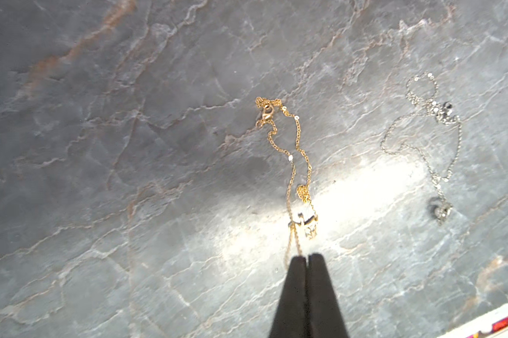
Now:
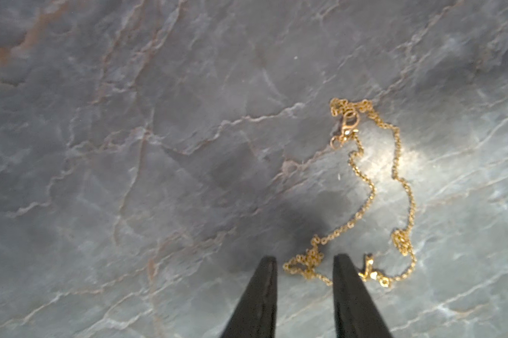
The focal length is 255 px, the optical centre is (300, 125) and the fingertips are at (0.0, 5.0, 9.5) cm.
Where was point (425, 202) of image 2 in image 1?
[317, 166]
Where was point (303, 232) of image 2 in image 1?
[238, 185]
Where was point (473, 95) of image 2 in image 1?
[342, 99]
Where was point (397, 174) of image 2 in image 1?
[298, 146]
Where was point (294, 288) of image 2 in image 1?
[231, 227]
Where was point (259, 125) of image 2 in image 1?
[211, 112]
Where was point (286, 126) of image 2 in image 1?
[228, 113]
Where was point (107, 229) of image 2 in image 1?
[103, 179]
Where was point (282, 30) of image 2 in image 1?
[227, 56]
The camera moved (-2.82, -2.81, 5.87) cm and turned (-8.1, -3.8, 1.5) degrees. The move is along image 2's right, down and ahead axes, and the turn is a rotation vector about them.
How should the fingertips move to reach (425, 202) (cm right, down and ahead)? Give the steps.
Same point in image 1: (317, 166)
Lens distortion: small
With the camera's turn undone = (317, 166) rotated by (8.1, 3.8, -1.5) degrees = (334, 129)
Disparity in x = 334 − 425 = -91 px
Pixels from centre = 334 − 300 = 34 px
Depth = (focal length × move right − pixels from centre × move ahead) / disparity = (255 × (-2.82) − 34 × 5.87) / (-91) = (-719.1 − 199.58) / (-91) = -918.68 / (-91) = 10.1 cm
Right of the camera ≈ 5.0 cm
Down from the camera ≈ 2.8 cm
Offset = (right, down, depth) − fingertips = (5.0, 2.8, 10.1) − (0.0, 5.0, 9.5) = (5.0, -2.2, 0.6) cm
Between the fingers? no
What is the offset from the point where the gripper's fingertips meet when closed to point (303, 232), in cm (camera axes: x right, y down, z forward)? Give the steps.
Same point in image 1: (238, 185)
Lens distortion: small
With the camera's turn undone = (238, 185) rotated by (8.1, 3.8, -1.5) degrees = (258, 149)
Disparity in y = 149 − 232 = -83 px
Pixels from centre = 149 − 125 = 24 px
Depth = (focal length × move down − pixels from centre × move ahead) / disparity = (255 × (-2.81) − 24 × 5.87) / (-83) = (-716.55 − 140.88) / (-83) = -857.43 / (-83) = 10.3 cm
Right of the camera ≈ 0.1 cm
Down from the camera ≈ 4.0 cm
Offset = (right, down, depth) − fingertips = (0.1, 4.0, 10.3) − (0.0, 5.0, 9.5) = (0.1, -1.0, 0.8) cm
Between the fingers? maybe
